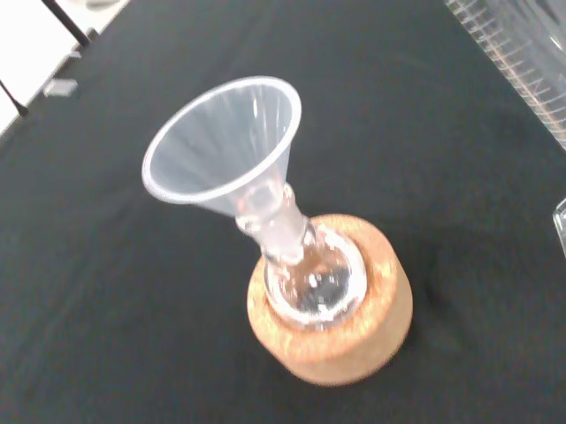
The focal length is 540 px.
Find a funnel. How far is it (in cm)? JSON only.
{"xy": [218, 156], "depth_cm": 22.8}
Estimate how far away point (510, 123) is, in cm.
31.5
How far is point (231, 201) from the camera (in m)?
0.199
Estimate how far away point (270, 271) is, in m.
0.256
